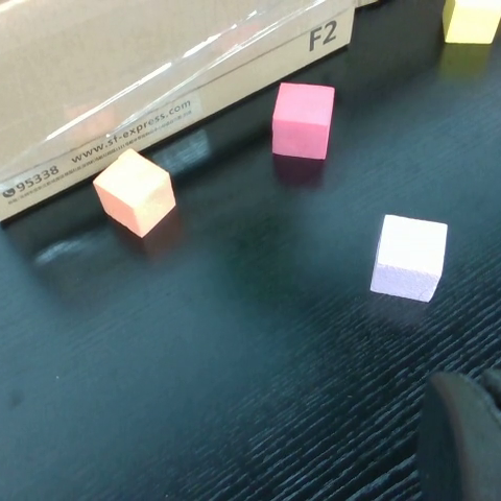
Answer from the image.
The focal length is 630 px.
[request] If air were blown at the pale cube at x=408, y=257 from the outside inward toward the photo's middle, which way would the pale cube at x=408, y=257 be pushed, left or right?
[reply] Left.
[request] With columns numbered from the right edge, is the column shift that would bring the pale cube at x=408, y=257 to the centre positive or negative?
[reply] Positive.
